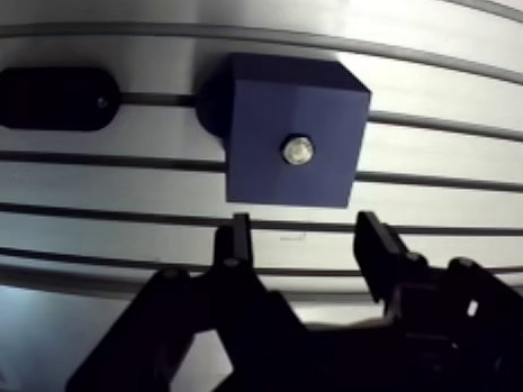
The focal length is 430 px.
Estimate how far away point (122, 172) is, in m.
0.32
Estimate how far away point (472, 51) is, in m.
0.27
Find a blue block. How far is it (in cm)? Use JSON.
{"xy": [279, 98], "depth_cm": 22.3}
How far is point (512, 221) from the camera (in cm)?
35.2
